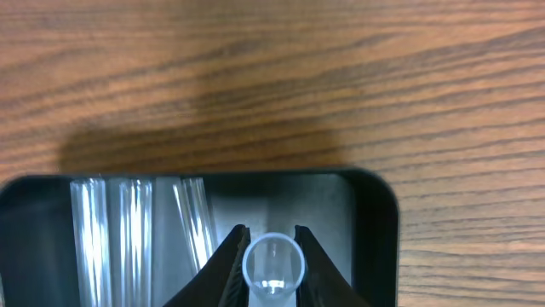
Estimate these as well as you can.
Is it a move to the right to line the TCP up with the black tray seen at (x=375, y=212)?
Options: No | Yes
Yes

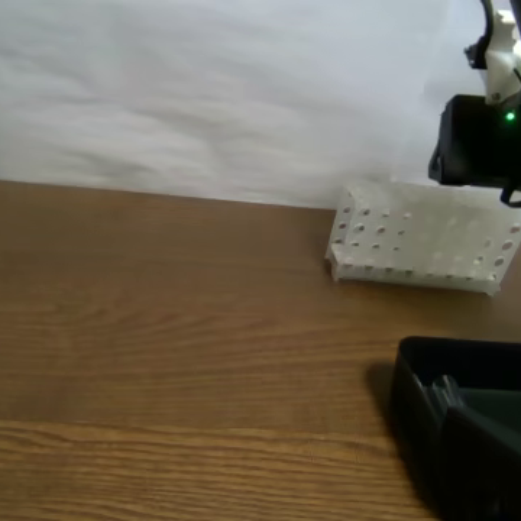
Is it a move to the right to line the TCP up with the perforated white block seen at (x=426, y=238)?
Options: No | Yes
Yes

